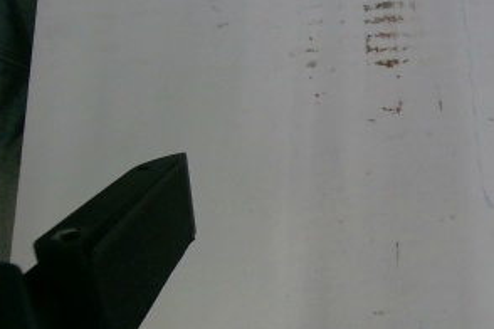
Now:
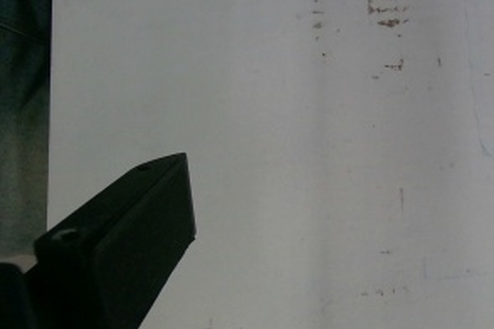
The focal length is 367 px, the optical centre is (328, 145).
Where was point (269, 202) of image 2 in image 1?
[253, 254]
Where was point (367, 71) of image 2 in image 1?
[363, 113]
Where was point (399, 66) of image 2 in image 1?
[397, 109]
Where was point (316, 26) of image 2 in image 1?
[310, 64]
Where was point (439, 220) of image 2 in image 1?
[438, 278]
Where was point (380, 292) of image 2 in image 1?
out of view
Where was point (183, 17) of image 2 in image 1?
[171, 53]
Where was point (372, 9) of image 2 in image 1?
[370, 48]
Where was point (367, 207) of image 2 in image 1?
[359, 261]
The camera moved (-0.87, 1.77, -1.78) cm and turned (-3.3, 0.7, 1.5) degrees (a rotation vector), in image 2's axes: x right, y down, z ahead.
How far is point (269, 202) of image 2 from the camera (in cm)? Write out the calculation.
In image 1: (253, 254)
Lens distortion: small
Without the rotation = (253, 254) rotated by (3.3, -0.7, -1.5) degrees = (252, 234)
Disparity in y = 234 - 202 = 32 px
Pixels from centre = 234 - 145 = 89 px
Depth = (focal length * move down - pixels from centre * move ahead) / disparity = (367 * 1.77 - 89 * (-1.78)) / 32 = (649.59 - (-158.42)) / 32 = 808.01 / 32 = 25.3 cm
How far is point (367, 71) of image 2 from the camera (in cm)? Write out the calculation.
In image 1: (363, 113)
Lens distortion: small
Without the rotation = (363, 113) rotated by (3.3, -0.7, -1.5) degrees = (358, 91)
Disparity in y = 91 - 71 = 20 px
Pixels from centre = 91 - 145 = -54 px
Depth = (focal length * move down - pixels from centre * move ahead) / disparity = (367 * 1.77 - (-54) * (-1.78)) / 20 = (649.59 - 96.12) / 20 = 553.47 / 20 = 27.7 cm
